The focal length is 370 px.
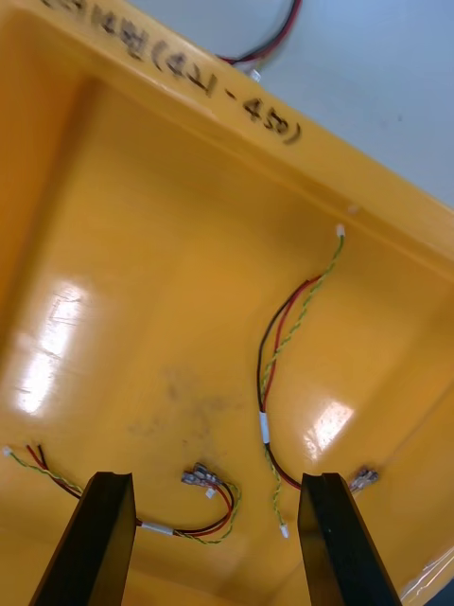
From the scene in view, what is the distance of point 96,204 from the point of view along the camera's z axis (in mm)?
191

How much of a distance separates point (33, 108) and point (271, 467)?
0.244m

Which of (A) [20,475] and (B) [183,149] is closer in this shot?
(B) [183,149]

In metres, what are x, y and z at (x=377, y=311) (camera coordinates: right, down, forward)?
(0.092, 0.005, 0.216)

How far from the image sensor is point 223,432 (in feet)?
0.792

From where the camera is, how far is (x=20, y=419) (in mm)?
234

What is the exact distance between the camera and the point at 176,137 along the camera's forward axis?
0.596 feet

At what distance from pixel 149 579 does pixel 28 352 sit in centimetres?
20.7

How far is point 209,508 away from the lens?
10.39 inches

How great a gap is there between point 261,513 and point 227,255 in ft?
0.627

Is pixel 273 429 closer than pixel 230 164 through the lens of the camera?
No

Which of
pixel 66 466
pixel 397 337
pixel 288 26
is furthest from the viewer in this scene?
pixel 66 466

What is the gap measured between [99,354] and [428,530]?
0.220 m

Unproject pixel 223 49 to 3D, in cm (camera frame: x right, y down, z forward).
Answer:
(0.2, -11.9, 17.3)

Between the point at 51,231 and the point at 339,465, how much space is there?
0.234 metres

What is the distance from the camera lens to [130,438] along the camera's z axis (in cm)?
24.1

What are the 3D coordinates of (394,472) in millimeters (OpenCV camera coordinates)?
(119, 115, 249)

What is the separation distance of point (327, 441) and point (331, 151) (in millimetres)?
190

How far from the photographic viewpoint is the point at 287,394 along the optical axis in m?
0.233

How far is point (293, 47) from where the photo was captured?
174 mm

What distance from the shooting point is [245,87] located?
12.1 cm

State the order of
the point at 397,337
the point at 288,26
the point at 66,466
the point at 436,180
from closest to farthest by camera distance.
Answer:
the point at 288,26 → the point at 436,180 → the point at 397,337 → the point at 66,466
